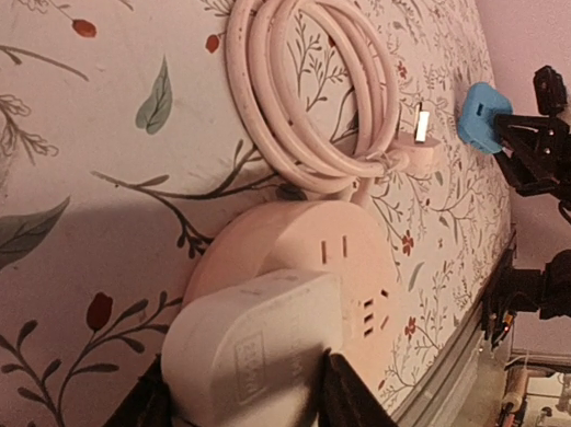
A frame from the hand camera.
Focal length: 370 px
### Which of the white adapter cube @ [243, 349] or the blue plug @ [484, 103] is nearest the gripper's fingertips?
white adapter cube

